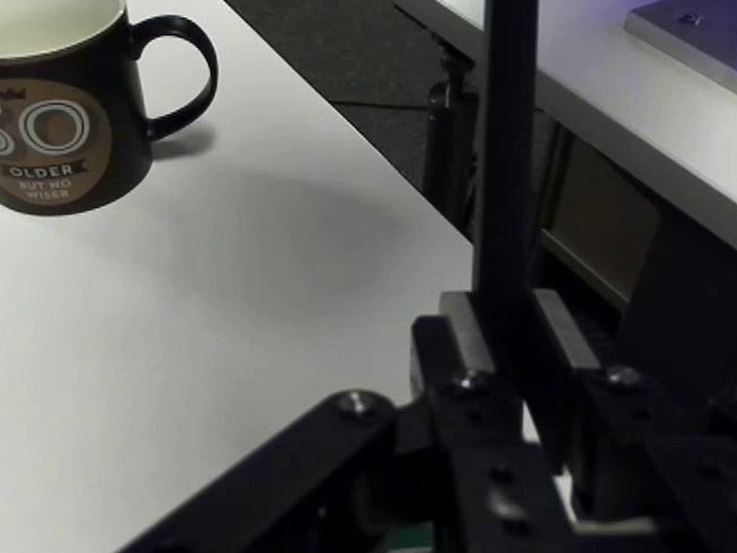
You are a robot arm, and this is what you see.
Which is the closer of the two, point (143,497) or the spoon @ (510,112)?
=> the spoon @ (510,112)
How far is point (720,462) from where the picture was taken in mm?
=> around 100 mm
Given point (42,96) and point (646,272), return the one closer to the camera.
=> point (42,96)
What's nearer the camera in this picture, point (355,448) or point (151,354)?
=> point (355,448)
